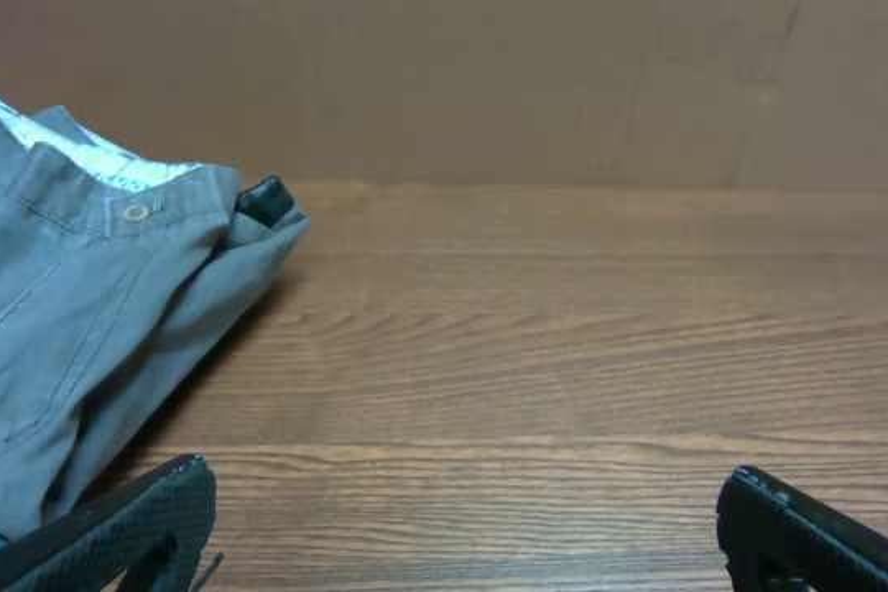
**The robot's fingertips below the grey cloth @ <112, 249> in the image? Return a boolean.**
True

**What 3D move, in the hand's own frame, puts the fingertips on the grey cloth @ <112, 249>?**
19.4 cm left; 3.1 cm down; 19.9 cm forward

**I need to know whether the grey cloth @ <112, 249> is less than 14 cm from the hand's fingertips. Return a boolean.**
False

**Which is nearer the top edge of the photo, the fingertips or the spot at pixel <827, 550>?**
The fingertips

